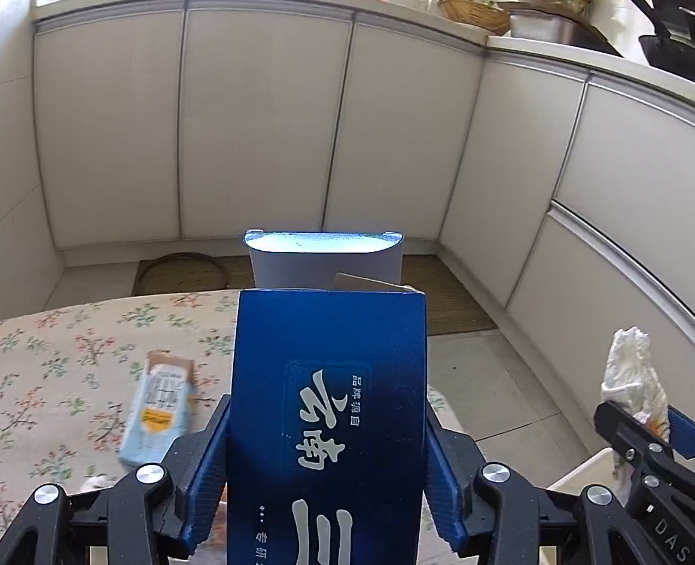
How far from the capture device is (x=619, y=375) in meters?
0.144

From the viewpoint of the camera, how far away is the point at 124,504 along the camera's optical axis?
0.056 meters

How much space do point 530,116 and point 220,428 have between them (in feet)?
3.106

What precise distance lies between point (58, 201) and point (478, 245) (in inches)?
45.95

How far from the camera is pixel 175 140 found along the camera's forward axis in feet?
2.566

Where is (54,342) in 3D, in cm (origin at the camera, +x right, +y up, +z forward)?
(-34.6, -6.4, 33.2)

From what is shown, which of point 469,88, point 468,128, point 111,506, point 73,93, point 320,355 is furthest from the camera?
point 468,128

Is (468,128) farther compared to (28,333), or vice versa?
(468,128)

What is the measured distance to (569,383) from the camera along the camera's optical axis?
689mm

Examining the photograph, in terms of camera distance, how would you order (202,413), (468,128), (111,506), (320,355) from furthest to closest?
(468,128)
(202,413)
(320,355)
(111,506)

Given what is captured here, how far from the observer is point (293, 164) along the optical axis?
3.018 ft

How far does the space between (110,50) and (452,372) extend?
1101 mm

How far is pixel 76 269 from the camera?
2.911 feet

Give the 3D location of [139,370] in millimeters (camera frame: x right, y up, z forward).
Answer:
(-219, -90, 337)

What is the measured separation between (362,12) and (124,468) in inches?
38.98

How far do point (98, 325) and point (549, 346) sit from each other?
86.7cm

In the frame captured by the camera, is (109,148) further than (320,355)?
Yes

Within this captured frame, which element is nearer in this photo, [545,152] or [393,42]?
[545,152]

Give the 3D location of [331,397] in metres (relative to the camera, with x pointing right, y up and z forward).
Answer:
(-0.004, -0.031, 0.096)

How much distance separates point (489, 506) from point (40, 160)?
3.514 ft

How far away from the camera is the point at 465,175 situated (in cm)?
104.2

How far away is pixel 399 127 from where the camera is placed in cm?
94.3

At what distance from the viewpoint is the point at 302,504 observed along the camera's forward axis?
0.280ft
